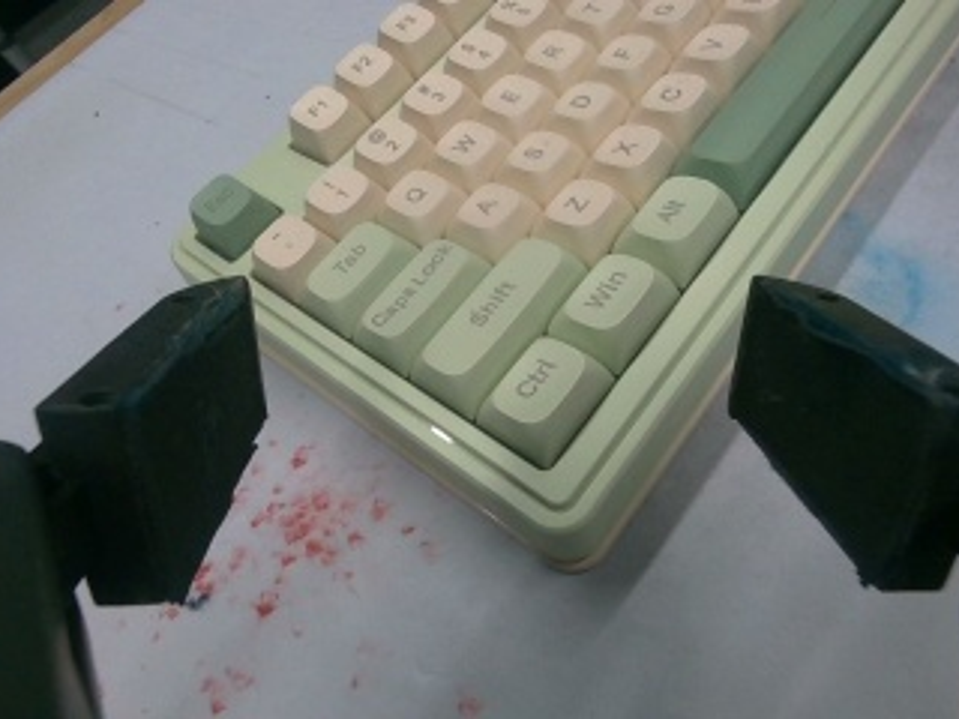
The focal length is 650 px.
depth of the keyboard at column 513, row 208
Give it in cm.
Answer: About 14.6 cm
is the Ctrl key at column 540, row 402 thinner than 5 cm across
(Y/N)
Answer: Y
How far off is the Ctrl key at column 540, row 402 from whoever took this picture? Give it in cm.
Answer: About 12.0 cm
